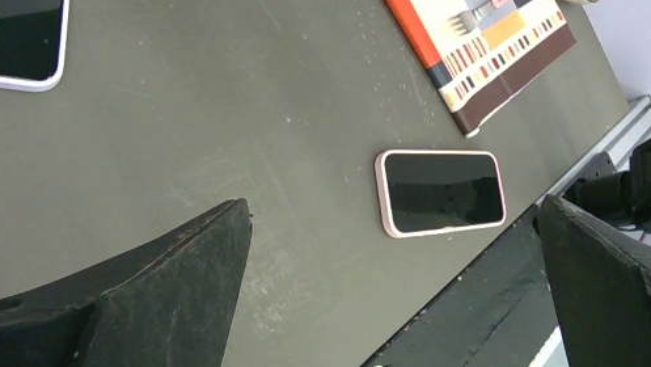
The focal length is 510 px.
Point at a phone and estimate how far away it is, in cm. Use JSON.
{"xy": [432, 190], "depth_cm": 46.7}
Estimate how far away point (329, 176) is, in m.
0.413
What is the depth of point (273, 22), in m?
0.417
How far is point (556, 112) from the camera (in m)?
0.647
